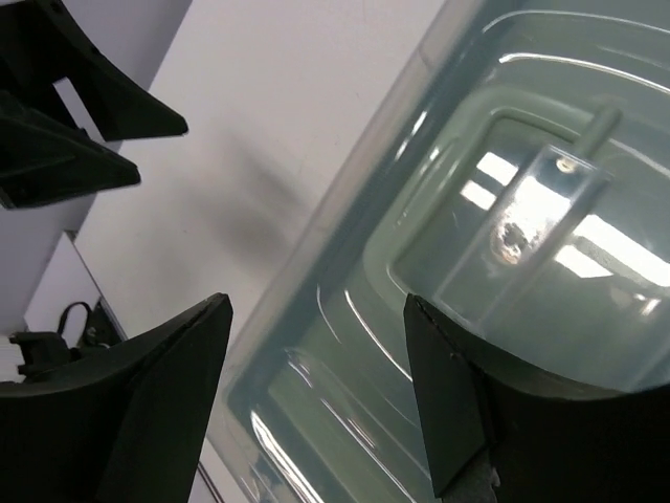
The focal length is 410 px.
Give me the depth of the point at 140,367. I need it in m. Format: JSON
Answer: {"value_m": 0.083}
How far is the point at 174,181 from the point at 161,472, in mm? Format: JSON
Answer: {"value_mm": 587}
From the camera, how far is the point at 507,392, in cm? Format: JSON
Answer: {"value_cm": 6.7}
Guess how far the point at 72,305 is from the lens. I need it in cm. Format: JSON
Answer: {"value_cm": 73.7}
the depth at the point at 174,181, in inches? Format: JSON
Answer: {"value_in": 24.4}
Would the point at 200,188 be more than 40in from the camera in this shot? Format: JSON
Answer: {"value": false}
